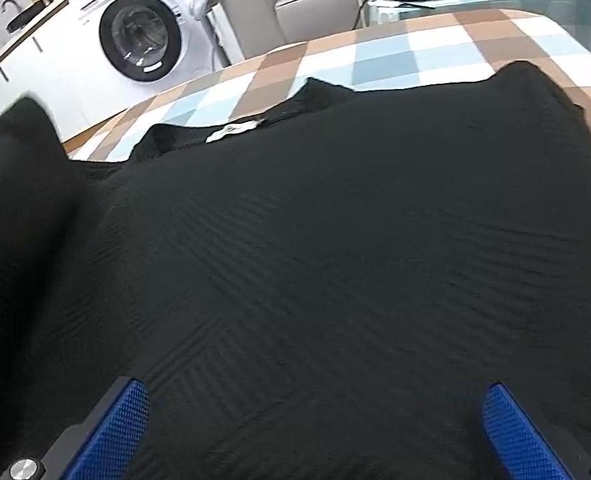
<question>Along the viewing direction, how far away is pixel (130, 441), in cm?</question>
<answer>Approximately 9.7 cm.</answer>
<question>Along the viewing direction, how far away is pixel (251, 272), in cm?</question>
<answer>Approximately 20.7 cm.</answer>
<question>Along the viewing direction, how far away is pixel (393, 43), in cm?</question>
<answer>Approximately 44.0 cm.</answer>
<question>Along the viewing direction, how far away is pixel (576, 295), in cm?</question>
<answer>Approximately 13.4 cm.</answer>
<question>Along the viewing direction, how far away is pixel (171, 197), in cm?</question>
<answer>Approximately 28.2 cm.</answer>
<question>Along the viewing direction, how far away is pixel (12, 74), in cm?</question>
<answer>Approximately 253.1 cm.</answer>
